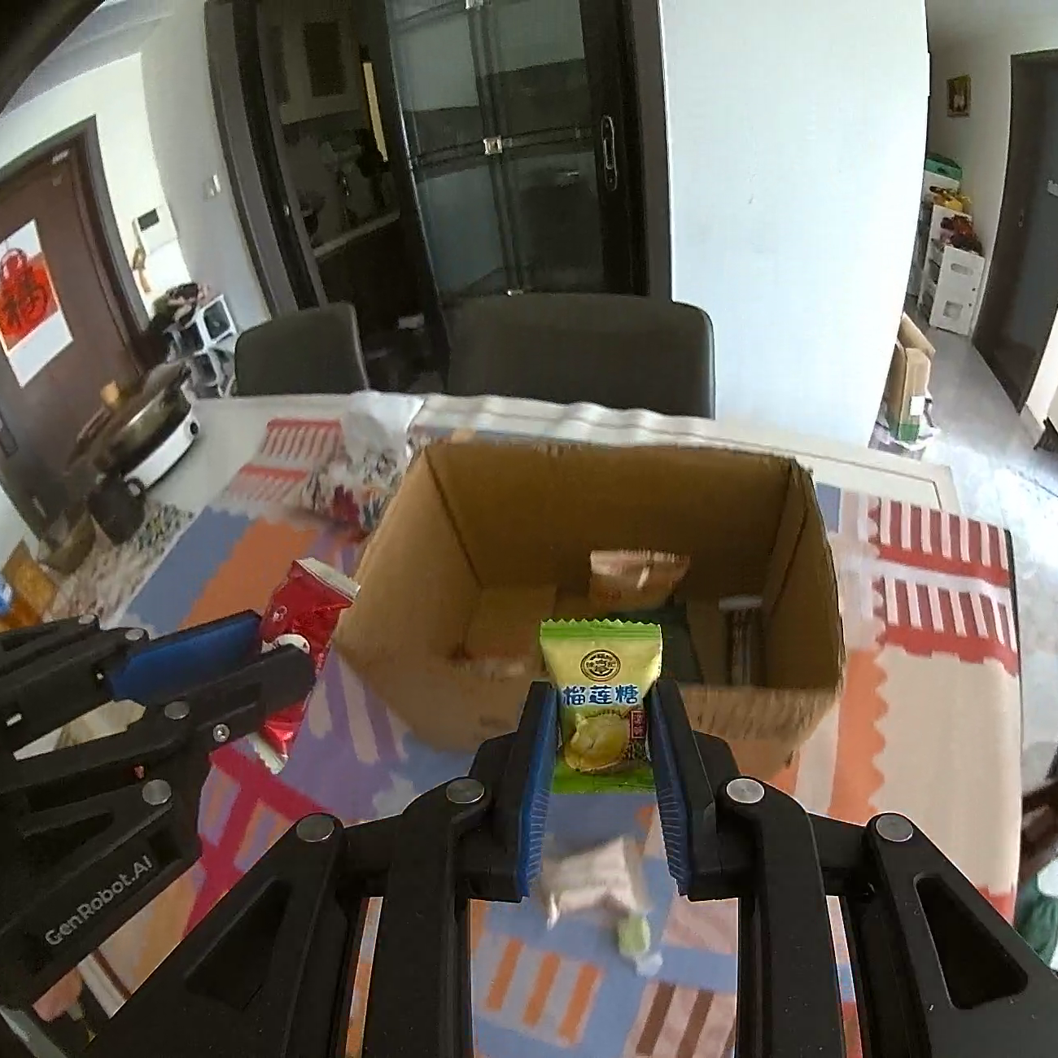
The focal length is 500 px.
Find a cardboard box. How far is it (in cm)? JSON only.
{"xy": [488, 534], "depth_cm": 35.0}
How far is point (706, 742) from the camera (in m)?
0.091
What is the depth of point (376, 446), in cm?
45.7
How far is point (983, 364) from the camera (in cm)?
220.8
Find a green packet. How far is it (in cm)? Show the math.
Pixel: (605, 666)
Edges: (600, 619), (603, 791)
Apparent size = sqrt((603 - 600)^2 + (791 - 619)^2) = 172 px
Real size: about 4.3 cm
Distance = focal length * real size / apparent size = 500 * 4.3 / 172 = 12.5 cm
